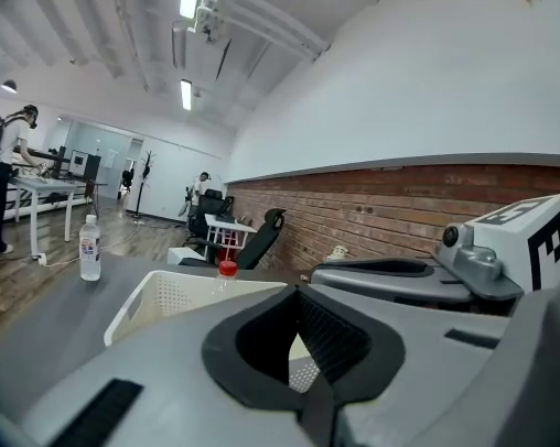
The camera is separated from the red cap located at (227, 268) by 29.9 cm.
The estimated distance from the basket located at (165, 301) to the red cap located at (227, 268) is 23.7 cm.
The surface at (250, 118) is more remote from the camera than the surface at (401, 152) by 277.9 cm.
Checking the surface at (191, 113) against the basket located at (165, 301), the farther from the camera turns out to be the surface at (191, 113).
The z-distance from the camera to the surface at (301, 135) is 129.9 cm.
